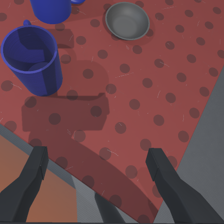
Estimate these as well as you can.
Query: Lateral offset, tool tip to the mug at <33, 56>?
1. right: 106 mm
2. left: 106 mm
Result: 2
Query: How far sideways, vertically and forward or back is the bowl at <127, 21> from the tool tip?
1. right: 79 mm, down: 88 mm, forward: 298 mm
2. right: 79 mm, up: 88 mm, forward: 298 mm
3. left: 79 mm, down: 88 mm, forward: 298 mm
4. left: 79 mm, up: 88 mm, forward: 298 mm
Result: 2
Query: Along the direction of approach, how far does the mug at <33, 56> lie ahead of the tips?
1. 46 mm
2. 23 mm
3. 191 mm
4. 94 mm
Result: 3
